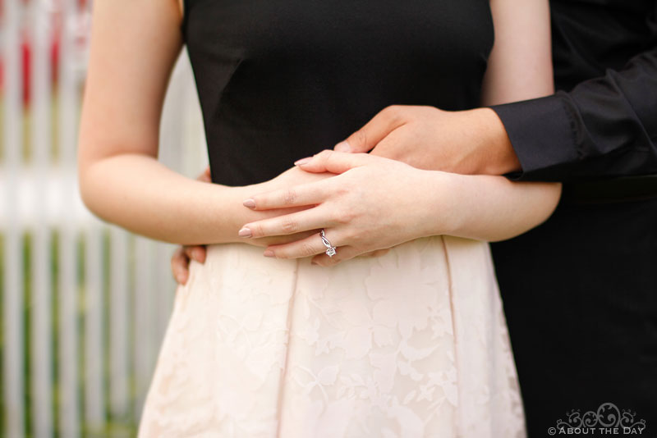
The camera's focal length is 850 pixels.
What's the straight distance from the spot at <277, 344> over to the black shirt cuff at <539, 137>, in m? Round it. about 0.29 meters
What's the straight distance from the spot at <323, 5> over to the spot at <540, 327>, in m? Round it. about 0.40 meters
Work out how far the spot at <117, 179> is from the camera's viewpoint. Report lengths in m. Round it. about 0.78 meters
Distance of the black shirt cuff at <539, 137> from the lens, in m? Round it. about 0.74 meters
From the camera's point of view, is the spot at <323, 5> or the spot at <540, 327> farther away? the spot at <540, 327>
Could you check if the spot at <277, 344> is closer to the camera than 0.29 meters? no
